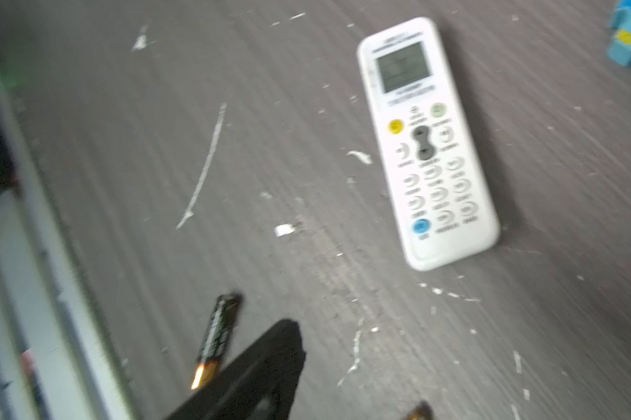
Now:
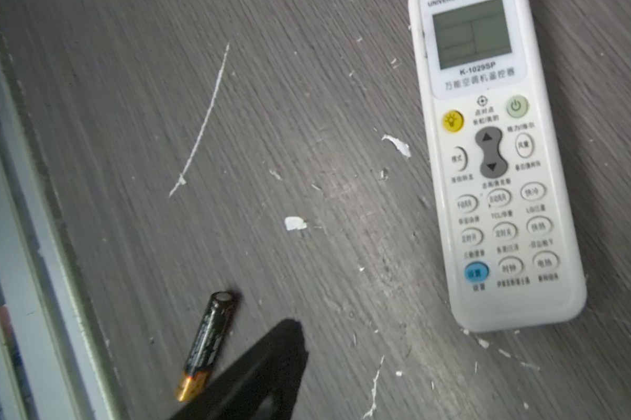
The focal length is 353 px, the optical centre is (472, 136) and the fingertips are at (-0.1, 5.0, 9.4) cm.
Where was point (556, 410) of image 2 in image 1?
[496, 330]
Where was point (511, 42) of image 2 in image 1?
[430, 69]
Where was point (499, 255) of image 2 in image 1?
[436, 211]
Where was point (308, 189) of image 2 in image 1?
[293, 201]
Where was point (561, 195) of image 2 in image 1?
[474, 163]
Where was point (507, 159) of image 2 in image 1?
[434, 145]
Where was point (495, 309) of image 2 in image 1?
[437, 250]
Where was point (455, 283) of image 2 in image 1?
[407, 238]
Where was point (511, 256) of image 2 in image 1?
[444, 210]
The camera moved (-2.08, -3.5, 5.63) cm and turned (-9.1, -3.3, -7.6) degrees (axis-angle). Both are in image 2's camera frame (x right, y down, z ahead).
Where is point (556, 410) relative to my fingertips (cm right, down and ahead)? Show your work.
Match in image 1: (496, 330)
Lens distortion: small
With the camera's turn undone = (496, 330) rotated by (9.1, 3.3, 7.6) degrees = (493, 266)
Shift in y = 266 - 410 = -144 px
Pixels from centre = 266 - 136 = 130 px
Depth = (focal length * move down - pixels from centre * move ahead) / shift = (353 * (-3.5) - 130 * 5.63) / (-144) = (-1235.5 - 731.9) / (-144) = -1967.4 / (-144) = 13.7 cm
Right of the camera ≈ 3.3 cm
Down from the camera ≈ 10.0 cm
From the fingertips = (right, down, depth) - fingertips = (3.3, 10.0, 13.7) - (-0.1, 5.0, 9.4) = (3.4, 5.0, 4.3) cm
Between the fingers? no
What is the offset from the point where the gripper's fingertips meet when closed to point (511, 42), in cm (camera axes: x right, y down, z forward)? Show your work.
Match in image 1: (430, 69)
Lens distortion: small
With the camera's turn undone = (430, 69) rotated by (9.1, 3.3, 7.6) degrees = (462, 5)
Shift in x = 462 - 511 = -49 px
Pixels from centre = 462 - 472 = -10 px
Depth = (focal length * move right - pixels from centre * move ahead) / shift = (353 * (-2.08) - (-10) * 5.63) / (-49) = (-734.24 - (-56.3)) / (-49) = -677.94 / (-49) = 13.8 cm
Right of the camera ≈ 1.5 cm
Down from the camera ≈ -3.5 cm
From the fingertips = (right, down, depth) - fingertips = (1.5, -3.5, 13.8) - (-0.1, 5.0, 9.4) = (1.6, -8.5, 4.4) cm
Between the fingers? no
